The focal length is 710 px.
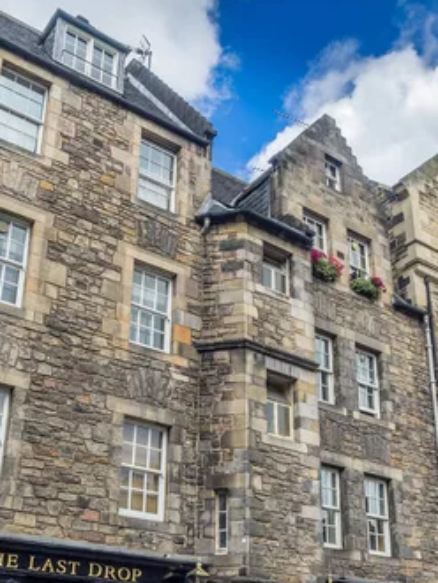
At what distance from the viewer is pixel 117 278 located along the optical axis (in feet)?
44.4

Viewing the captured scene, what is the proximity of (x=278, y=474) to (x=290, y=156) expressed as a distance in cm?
825

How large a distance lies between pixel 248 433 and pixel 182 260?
13.0 feet

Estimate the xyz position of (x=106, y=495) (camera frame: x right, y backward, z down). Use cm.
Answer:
(-189, -1162, 343)

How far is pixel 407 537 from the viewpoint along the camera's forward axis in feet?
51.2

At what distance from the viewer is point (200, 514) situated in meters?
12.5

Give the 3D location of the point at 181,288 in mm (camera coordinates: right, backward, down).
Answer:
(-763, -14410, -34)

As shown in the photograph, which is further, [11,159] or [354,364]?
[354,364]

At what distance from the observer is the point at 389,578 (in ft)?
48.3

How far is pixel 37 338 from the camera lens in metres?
12.0

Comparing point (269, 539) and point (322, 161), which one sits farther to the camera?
point (322, 161)

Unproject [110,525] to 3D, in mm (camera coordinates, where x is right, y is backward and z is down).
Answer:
(-1812, -11420, 3880)

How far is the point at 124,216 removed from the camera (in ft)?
46.8

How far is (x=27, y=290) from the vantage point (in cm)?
1231

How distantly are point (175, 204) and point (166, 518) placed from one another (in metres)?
6.68

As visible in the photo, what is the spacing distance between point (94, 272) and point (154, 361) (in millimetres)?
1967

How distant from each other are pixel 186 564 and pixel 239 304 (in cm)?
518

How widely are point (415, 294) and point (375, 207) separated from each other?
2.57m

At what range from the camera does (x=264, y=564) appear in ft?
39.2

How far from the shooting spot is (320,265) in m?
16.8

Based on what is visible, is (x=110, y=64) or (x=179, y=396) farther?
(x=110, y=64)

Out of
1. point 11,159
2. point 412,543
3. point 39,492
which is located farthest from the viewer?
point 412,543

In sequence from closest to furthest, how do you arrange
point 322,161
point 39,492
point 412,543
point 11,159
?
point 39,492
point 11,159
point 412,543
point 322,161
